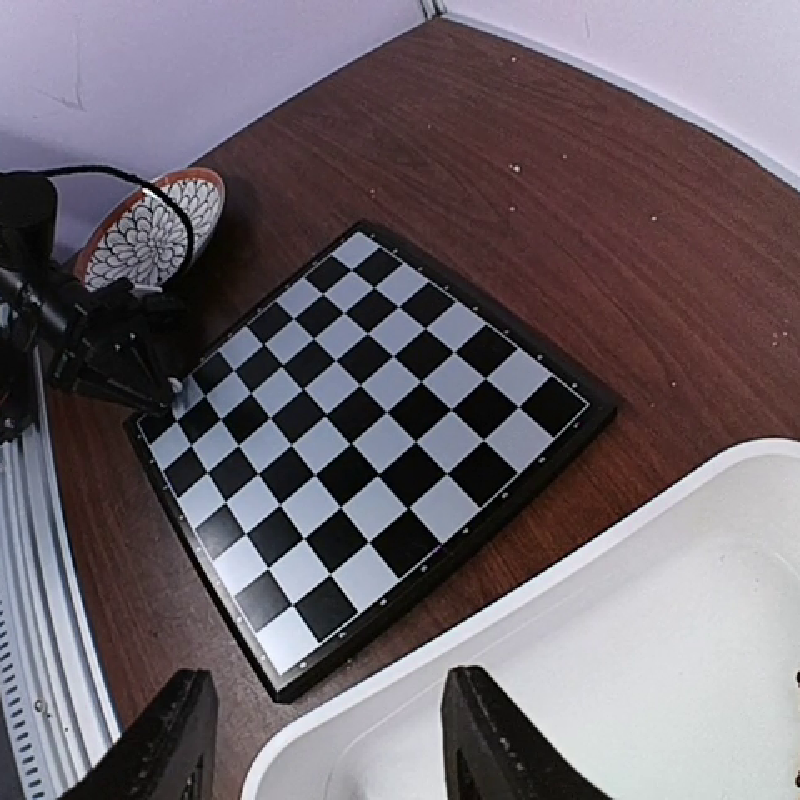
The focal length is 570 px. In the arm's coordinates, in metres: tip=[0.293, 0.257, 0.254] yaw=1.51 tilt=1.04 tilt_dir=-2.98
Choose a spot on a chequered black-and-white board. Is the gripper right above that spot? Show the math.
Chequered black-and-white board: pixel (375, 420)
Spot straight below the gripper: (481, 708)
Gap right in the picture ≈ -0.048 m
Gap up in the picture ≈ 0.191 m
Picture right, in the arm's axes = (cos(yaw), sin(yaw)) = (cos(1.51), sin(1.51)) = (0.061, 0.998)
Picture up, in the arm's axes = (-sin(yaw), cos(yaw)) = (-0.998, 0.061)
Move = gap right · picture right + gap up · picture up = -0.048 · (0.061, 0.998) + 0.191 · (-0.998, 0.061) = (-0.194, -0.036) m
Target = tip + move = (0.293, 0.257) + (-0.194, -0.036) = (0.099, 0.221) m
Length of the move = √((-0.194)² + (-0.036)²) = 0.197 m
Lined up (within 0.02 m)? 0.197 ≥ 0.02, so no
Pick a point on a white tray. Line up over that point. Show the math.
White tray: pixel (654, 650)
Spot straight below the gripper: (481, 708)
Gap right in the picture ≈ 0.102 m
Gap up in the picture ≈ 0.016 m
Picture right, in the arm's axes = (cos(yaw), sin(yaw)) = (cos(1.51), sin(1.51)) = (0.061, 0.998)
Picture up, in the arm's axes = (-sin(yaw), cos(yaw)) = (-0.998, 0.061)
Move = gap right · picture right + gap up · picture up = 0.102 · (0.061, 0.998) + 0.016 · (-0.998, 0.061) = (-0.010, 0.103) m
Target = tip + move = (0.293, 0.257) + (-0.010, 0.103) = (0.283, 0.360) m
Length of the move = √((-0.010)² + 0.103²) = 0.103 m
Lined up before the move (within 0.02 m)? 0.103 ≥ 0.02, so no
